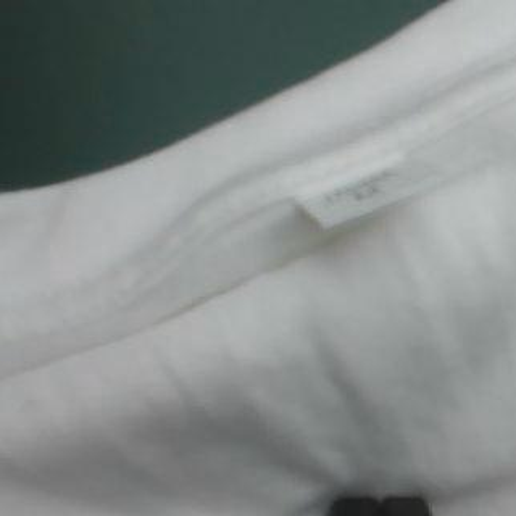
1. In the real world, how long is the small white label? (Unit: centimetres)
2.0 cm
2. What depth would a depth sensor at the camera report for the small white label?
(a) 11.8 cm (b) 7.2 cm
(a) 11.8 cm
